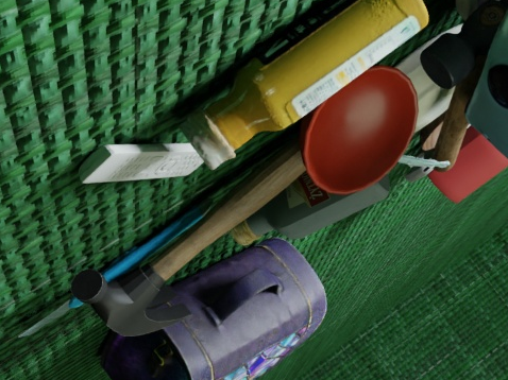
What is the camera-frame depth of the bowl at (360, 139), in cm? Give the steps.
Edges: (306, 173), (416, 91)
Physical size parallel to the image plane ~ 11.8 cm
Size in the image = sqrt((416 - 306)**2 + (173 - 91)**2) = 137 px
Focal length ~ 980 px
Distance = focal length * physical size / size in the image = 980 * 11.8 / 137 = 84.4 cm
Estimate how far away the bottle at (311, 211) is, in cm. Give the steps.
Edges: (241, 245), (386, 176)
Physical size parallel to the image plane ~ 15.4 cm
Size in the image = sqrt((386 - 241)**2 + (245 - 176)**2) = 161 px
Distance = focal length * physical size / size in the image = 980 * 15.4 / 161 = 93.7 cm
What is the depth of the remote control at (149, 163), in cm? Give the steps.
Edges: (78, 169), (203, 162)
Physical size parallel to the image plane ~ 8.9 cm
Size in the image = sqrt((203 - 78)**2 + (169 - 162)**2) = 125 px
Distance = focal length * physical size / size in the image = 980 * 8.9 / 125 = 69.8 cm
